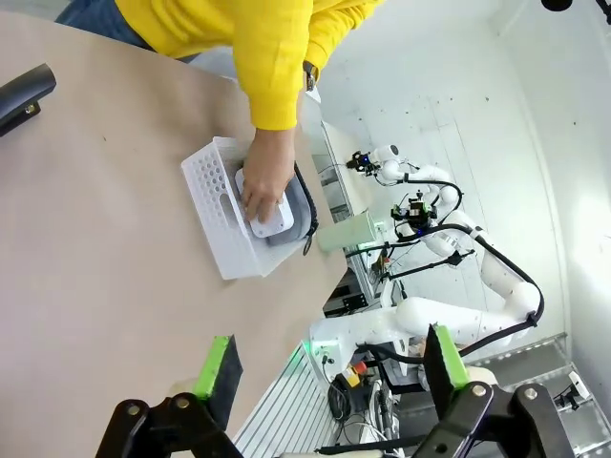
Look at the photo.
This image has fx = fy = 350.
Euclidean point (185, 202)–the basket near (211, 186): 1.9 inches
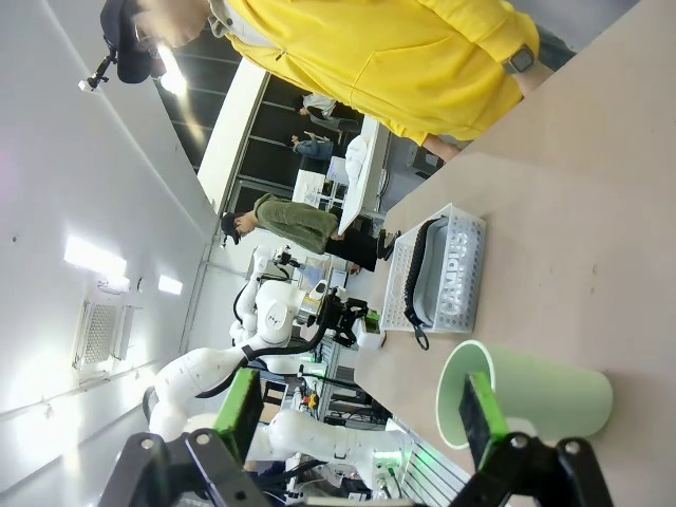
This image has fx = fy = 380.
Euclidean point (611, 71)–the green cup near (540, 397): 15.3 inches
